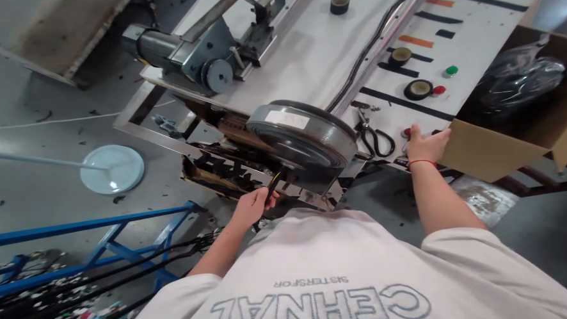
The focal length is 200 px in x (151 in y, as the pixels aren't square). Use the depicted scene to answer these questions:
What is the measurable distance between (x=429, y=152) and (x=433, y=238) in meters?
0.243

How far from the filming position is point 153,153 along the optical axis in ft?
5.104

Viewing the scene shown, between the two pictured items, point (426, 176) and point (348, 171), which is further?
point (348, 171)

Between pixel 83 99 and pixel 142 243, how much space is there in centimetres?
154.5

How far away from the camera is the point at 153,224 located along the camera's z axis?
1.522 meters

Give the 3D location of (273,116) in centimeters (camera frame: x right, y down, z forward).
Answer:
(-1.5, -8.8, 34.1)

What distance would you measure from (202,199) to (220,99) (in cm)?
112.2

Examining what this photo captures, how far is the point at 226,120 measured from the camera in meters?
0.779

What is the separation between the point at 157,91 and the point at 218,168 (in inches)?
14.37

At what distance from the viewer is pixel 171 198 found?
1.495m

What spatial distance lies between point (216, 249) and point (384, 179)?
1193mm

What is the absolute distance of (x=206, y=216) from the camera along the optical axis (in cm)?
140.2

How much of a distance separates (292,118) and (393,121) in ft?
1.015

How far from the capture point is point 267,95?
56.2 centimetres

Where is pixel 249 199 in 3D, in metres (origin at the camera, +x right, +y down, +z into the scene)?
(-0.070, 0.107, 0.407)

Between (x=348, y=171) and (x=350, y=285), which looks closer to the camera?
(x=350, y=285)

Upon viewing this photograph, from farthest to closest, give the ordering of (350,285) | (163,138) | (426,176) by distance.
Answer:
(163,138)
(426,176)
(350,285)

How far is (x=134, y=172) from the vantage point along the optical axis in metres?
1.561

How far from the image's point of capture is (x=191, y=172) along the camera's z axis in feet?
3.328

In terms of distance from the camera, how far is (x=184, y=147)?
58.8 cm

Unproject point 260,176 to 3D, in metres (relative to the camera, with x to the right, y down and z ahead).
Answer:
(-0.058, 0.059, 0.519)

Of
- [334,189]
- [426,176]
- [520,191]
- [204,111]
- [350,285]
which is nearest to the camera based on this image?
[350,285]
